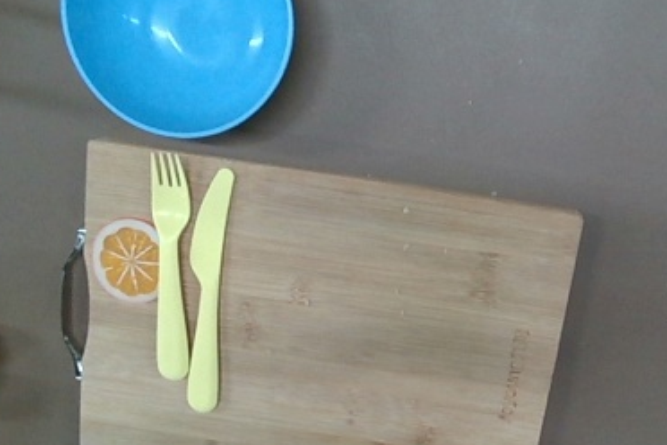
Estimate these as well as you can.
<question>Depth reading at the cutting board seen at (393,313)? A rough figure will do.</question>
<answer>472 millimetres</answer>
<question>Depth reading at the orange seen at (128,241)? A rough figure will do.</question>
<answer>464 millimetres</answer>
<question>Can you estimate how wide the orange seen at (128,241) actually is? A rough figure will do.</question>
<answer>45 millimetres</answer>
